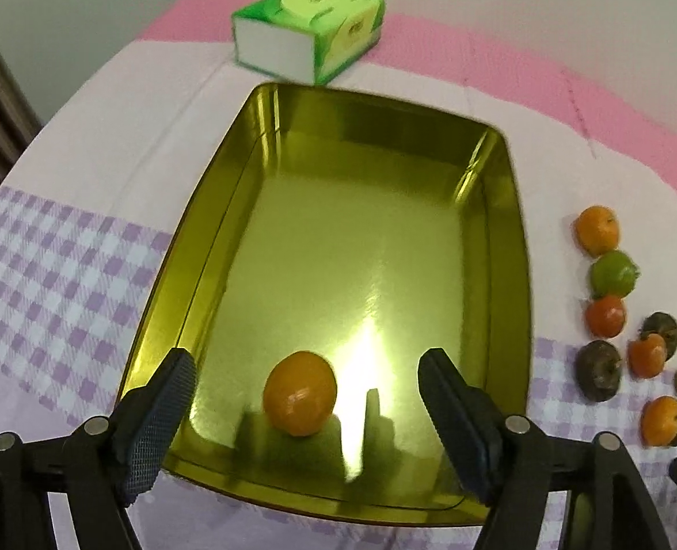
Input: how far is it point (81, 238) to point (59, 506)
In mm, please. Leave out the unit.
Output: 187
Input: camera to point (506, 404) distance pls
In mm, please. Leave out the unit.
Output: 154
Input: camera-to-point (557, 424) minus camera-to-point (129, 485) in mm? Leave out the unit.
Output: 123
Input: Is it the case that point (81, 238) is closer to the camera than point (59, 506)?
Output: no
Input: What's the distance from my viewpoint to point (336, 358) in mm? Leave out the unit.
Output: 190
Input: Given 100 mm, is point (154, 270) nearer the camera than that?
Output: no
